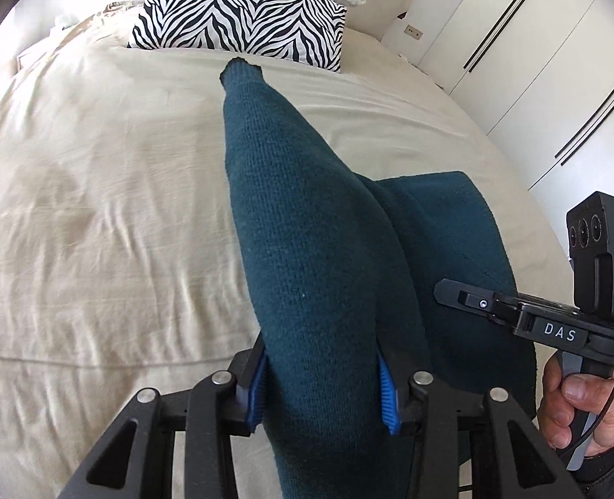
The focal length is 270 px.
Prompt: How much distance separates the camera from the surface at (431, 120)?
(A) 62.0cm
(B) 41.5cm
(C) 18.6cm
(D) 27.8cm
Response: A

Prompt: what's the gap in depth from the surface at (370, 332) to the surface at (220, 186)
(A) 17.5cm
(B) 9.3cm
Response: A

Prompt: Please tell me the depth of the surface at (271, 327) as seen from the camera.
(A) 3.7cm
(B) 9.3cm
(C) 5.8cm
Response: B

Prompt: What's the camera depth reading for the surface at (541, 292)?
(A) 65.6cm
(B) 39.0cm
(C) 110.5cm
(D) 185.8cm
Response: B

Prompt: What depth would a depth sensor at the camera report for the surface at (310, 233)?
(A) 4.8cm
(B) 9.9cm
(C) 20.7cm
Response: B

Prompt: i need the depth for the surface at (345, 288)
(A) 9.4cm
(B) 4.6cm
(C) 6.6cm
(D) 3.2cm
Response: A

